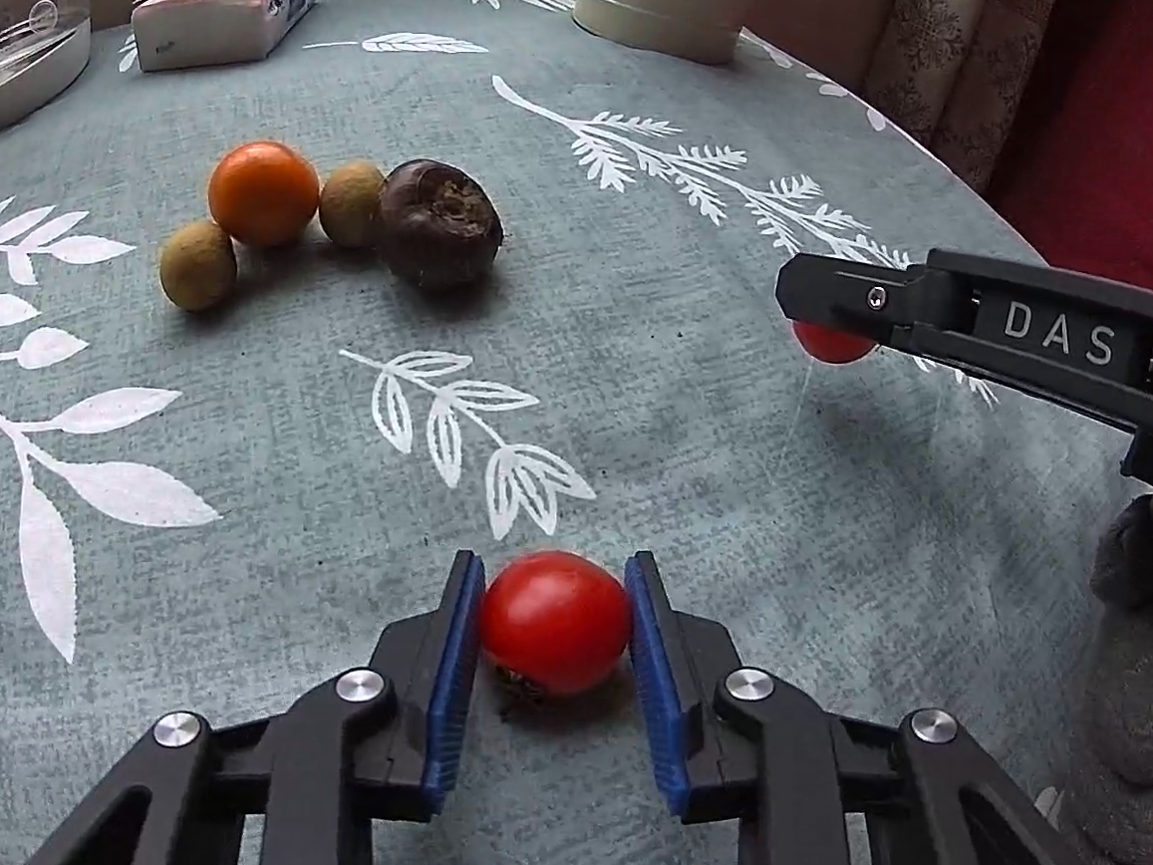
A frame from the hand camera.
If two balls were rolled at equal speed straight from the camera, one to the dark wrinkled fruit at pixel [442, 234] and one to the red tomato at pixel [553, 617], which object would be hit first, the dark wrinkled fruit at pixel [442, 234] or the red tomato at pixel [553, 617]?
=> The red tomato.
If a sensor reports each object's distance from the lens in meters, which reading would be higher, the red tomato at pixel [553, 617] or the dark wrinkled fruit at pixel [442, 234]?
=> The dark wrinkled fruit.
